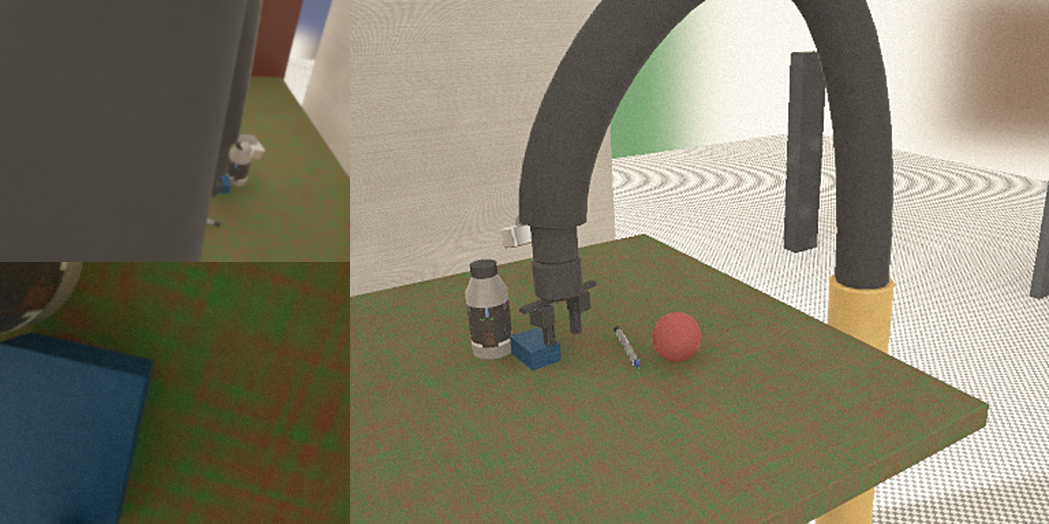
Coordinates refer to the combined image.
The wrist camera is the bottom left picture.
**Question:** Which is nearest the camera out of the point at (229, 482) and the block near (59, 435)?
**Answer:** Closer: the block near (59, 435)

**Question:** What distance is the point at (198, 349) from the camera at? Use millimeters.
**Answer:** Its depth is about 120 millimeters.

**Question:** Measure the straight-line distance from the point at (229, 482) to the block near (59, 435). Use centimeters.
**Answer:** That's roughly 5.6 centimeters.

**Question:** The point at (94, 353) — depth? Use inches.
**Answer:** It's about 4.4 inches away.

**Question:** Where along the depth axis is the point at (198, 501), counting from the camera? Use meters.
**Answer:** Roughly 0.133 meters.

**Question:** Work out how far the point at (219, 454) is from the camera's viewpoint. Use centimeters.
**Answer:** 12.9 centimeters or so.

